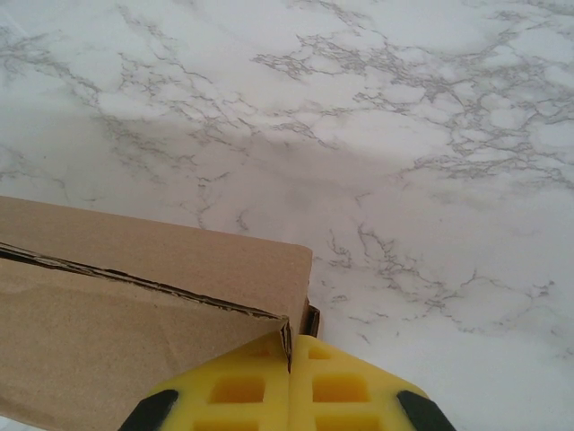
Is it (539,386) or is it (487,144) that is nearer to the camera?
(539,386)

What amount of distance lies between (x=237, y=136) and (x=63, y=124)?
0.186 meters

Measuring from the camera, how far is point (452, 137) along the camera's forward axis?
314mm

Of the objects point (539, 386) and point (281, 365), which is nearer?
point (281, 365)

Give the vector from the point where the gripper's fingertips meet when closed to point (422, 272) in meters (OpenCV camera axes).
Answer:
(0.105, 0.006, 0.179)

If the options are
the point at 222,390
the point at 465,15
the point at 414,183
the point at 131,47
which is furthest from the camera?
the point at 131,47

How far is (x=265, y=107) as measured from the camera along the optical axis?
34.5cm

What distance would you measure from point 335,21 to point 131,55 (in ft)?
0.750

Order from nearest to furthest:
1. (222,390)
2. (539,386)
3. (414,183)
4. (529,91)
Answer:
(222,390) < (539,386) < (414,183) < (529,91)

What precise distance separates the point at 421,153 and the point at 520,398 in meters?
0.197

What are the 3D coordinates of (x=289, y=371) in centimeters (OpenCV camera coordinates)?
(0.0, 3.1, 7.1)

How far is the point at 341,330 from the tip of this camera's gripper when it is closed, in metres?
0.180

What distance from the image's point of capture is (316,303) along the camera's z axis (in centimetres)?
27.0

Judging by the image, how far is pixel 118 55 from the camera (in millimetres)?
392

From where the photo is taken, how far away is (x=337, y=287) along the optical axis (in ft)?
0.899

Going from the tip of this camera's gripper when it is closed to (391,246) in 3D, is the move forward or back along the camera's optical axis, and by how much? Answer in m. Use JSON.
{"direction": "forward", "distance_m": 0.189}

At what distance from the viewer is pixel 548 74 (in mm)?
330

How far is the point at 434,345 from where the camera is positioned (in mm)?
252

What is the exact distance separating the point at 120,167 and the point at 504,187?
0.343 m

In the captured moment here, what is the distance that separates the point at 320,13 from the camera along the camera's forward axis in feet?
1.269

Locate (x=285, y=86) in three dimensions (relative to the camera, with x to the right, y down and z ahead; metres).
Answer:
(-0.001, -0.132, 0.353)

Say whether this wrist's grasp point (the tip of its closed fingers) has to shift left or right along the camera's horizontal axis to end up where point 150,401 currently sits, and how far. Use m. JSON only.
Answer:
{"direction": "left", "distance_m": 0.025}

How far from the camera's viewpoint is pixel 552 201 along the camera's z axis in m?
0.284

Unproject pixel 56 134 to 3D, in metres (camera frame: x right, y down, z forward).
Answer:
(-0.235, -0.086, 0.357)

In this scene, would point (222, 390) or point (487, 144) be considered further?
point (487, 144)

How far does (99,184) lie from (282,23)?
0.257 meters

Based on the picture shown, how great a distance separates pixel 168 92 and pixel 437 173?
10.83 inches
